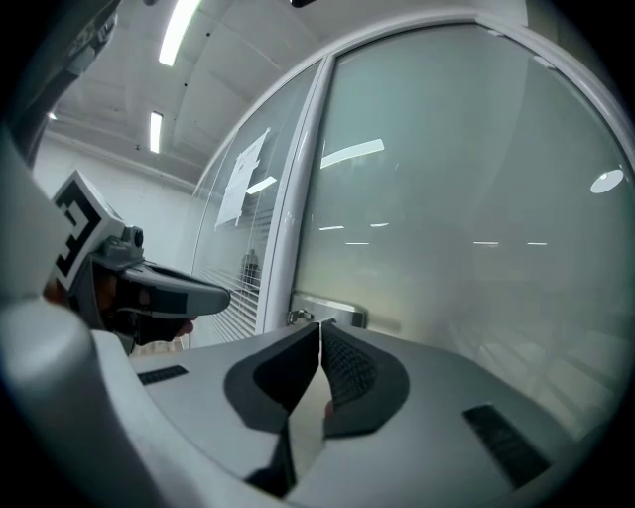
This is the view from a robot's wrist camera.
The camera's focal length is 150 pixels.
Query: Find the distance between the point at x=374, y=320 and the camera. Reply in plain English.
Result: Estimated at 21.8 cm.
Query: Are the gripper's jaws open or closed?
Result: The gripper's jaws are closed, with their tips touching.
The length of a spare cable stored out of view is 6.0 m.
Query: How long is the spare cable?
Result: The spare cable is 6.0 m long.
Query: Could you figure out which of the point at x=234, y=234 and the point at x=390, y=170 is farther away? Reply in plain English.
Result: That's the point at x=234, y=234.
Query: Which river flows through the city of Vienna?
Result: The Danube
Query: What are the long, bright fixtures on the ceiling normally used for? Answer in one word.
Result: Lighting
Query: Which is the far one, the handle plate located at x=327, y=310 or the point at x=274, y=181? Reply in plain English.
Result: The point at x=274, y=181 is the more distant one.
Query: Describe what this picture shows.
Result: A fisheye view past a gripper's dark-padded jaws shows a frosted glass panel with a pale frame and a metal fitting, with another handheld device to the left and strip lights on the ceiling.
